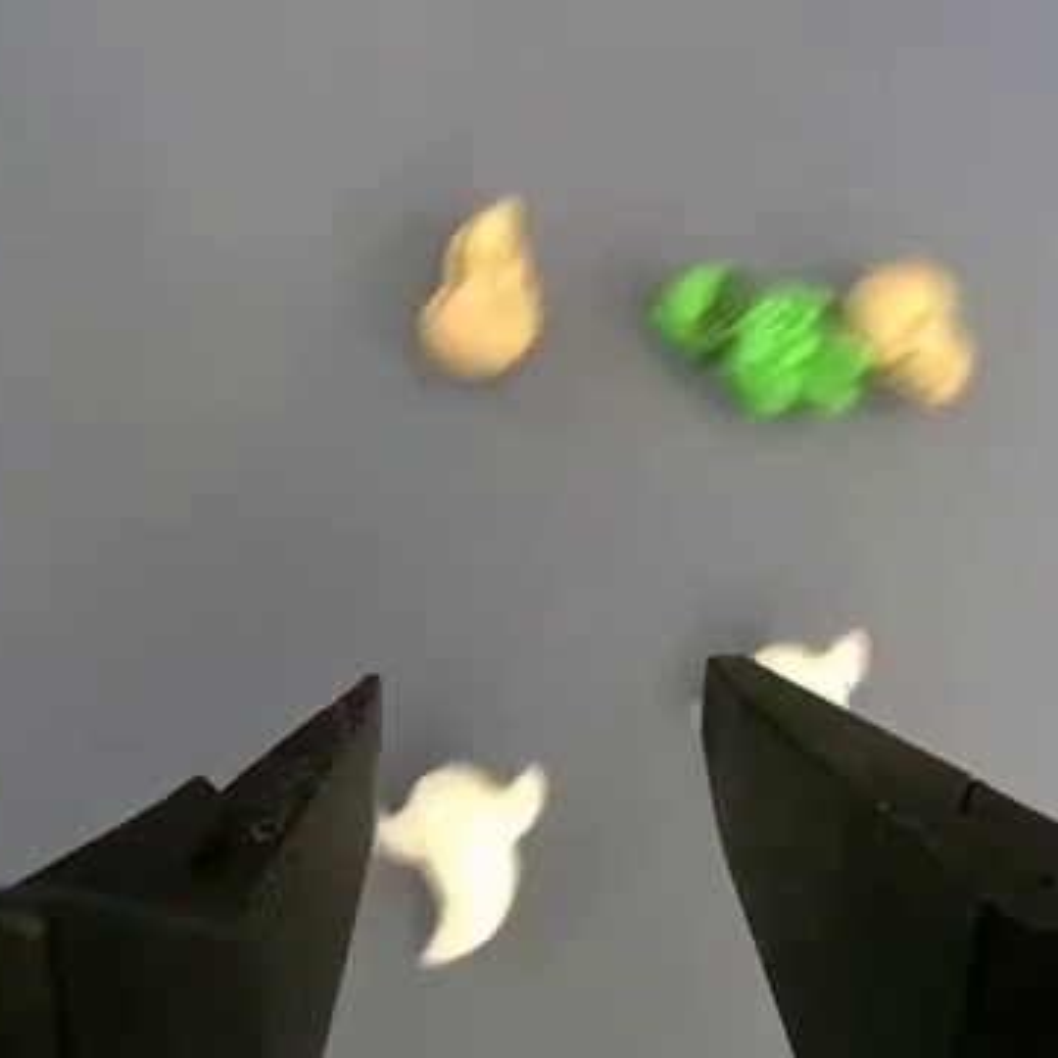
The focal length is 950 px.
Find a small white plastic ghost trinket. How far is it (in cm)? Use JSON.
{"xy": [448, 836], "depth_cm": 14.6}
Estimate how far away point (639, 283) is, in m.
0.15
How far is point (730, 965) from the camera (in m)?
0.16
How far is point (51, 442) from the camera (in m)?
0.13
